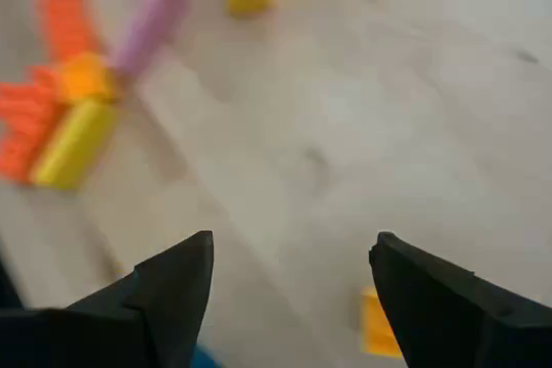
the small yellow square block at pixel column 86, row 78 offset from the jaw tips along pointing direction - 16 centimetres.
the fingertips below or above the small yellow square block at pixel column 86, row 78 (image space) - Below.
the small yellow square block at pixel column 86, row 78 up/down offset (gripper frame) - Up 4 centimetres.
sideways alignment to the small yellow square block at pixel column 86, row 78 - Left 14 centimetres.
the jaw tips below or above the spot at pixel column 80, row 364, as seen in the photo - Above.
